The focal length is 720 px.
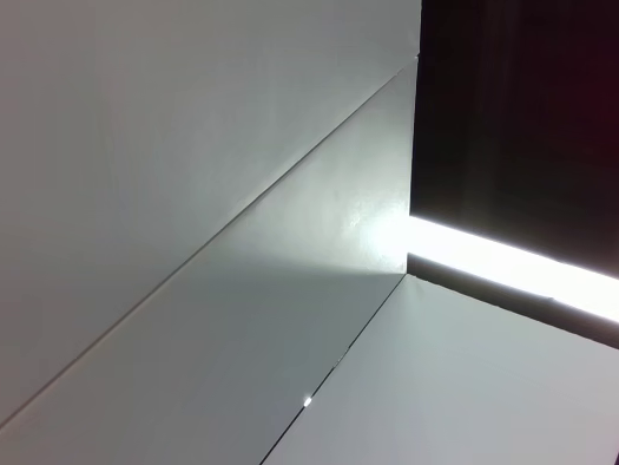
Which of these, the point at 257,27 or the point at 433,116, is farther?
the point at 433,116

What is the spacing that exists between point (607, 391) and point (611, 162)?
1627 millimetres

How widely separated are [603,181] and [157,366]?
87.43 inches

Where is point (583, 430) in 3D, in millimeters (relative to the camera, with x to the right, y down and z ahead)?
(379, 274, 995)

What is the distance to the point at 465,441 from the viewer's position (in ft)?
3.23

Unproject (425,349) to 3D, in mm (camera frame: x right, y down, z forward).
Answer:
(182, 185, 1129)

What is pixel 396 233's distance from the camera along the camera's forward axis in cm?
115.5

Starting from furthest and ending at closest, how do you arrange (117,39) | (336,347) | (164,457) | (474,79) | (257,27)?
(474,79) > (336,347) > (164,457) > (257,27) > (117,39)

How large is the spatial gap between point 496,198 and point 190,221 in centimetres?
243.4

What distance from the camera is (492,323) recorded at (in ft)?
3.85

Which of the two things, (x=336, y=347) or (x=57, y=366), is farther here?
(x=336, y=347)

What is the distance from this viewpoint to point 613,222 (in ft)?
8.55

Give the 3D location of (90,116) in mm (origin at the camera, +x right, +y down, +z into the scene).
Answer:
(-159, -84, 527)

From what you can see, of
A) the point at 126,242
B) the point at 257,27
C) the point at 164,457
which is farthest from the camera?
the point at 164,457

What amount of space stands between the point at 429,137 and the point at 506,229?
498 mm

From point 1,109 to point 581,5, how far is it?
217.6 cm

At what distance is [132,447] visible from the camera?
2.268 feet

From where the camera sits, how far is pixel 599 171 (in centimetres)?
253.6

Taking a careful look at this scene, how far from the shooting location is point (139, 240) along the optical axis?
24.11 inches

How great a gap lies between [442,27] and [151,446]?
7.462 feet

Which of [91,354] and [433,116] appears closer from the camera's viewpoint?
[91,354]

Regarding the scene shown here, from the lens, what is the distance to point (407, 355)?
1116mm

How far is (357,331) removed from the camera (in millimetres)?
1134
